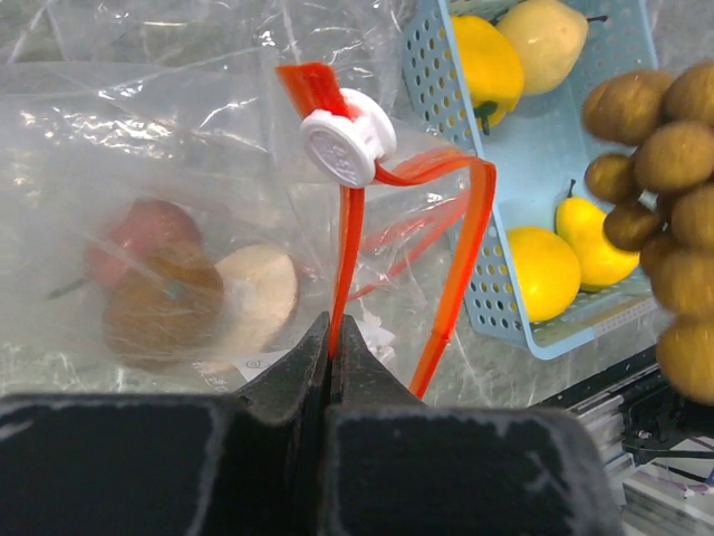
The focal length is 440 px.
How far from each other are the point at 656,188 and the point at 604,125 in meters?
0.034

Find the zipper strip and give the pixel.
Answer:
(346, 246)

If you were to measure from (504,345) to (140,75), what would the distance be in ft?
1.231

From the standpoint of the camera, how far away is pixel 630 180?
169 mm

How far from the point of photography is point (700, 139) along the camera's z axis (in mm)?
137

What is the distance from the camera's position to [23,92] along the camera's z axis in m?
0.276

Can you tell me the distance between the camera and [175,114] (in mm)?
308

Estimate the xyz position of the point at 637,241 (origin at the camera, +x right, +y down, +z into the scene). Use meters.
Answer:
(0.113, -0.012, 0.174)

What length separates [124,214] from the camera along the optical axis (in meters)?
0.289

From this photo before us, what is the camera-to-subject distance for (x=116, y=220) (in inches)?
11.32

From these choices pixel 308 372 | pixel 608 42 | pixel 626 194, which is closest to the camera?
pixel 308 372

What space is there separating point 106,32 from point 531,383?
45.7 centimetres

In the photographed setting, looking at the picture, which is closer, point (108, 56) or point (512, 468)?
point (512, 468)

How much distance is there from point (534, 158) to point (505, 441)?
0.446m

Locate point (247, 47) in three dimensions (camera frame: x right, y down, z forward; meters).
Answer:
(-0.083, -0.171, 0.332)

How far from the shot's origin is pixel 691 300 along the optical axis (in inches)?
5.72

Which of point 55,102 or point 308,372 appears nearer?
point 308,372

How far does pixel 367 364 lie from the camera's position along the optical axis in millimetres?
101
